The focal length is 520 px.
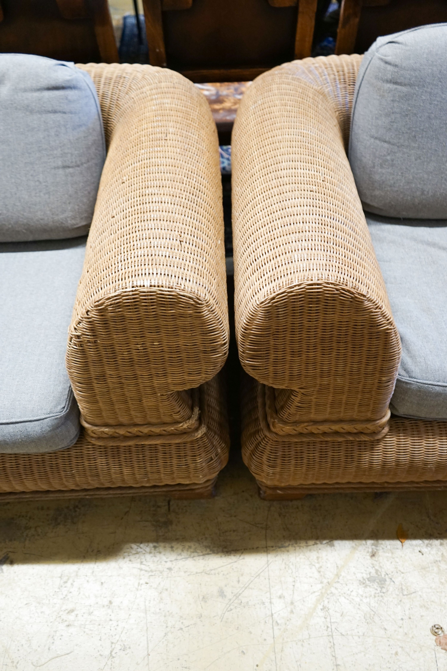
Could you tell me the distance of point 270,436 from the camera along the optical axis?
0.95 metres

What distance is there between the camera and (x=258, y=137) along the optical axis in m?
1.01

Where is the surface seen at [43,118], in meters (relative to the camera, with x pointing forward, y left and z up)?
(1.04, 0.36, 0.44)

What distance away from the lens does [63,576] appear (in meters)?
1.05

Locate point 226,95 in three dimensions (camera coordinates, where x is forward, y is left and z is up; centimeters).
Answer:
(136, -1, 63)

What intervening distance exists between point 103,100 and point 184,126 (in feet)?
0.86

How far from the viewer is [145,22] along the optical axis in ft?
4.11

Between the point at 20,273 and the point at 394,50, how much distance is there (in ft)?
2.91

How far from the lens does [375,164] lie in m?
1.08

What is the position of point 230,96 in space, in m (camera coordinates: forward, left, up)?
(1.36, -0.02, 0.63)

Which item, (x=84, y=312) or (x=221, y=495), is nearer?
(x=84, y=312)

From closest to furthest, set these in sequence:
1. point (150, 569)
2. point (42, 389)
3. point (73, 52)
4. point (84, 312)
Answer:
point (84, 312) → point (42, 389) → point (150, 569) → point (73, 52)

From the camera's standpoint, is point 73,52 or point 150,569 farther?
point 73,52

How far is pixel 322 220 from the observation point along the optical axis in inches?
32.3

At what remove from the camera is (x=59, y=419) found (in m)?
0.87

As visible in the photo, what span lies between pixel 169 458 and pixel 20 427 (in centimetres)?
28

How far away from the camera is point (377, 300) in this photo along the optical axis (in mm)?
757

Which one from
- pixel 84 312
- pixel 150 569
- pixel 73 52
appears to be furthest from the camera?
pixel 73 52

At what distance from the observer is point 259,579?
105cm

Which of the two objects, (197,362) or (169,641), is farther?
(169,641)

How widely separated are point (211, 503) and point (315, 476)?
0.27m

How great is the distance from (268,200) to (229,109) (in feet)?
1.87

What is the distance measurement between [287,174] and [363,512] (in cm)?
74
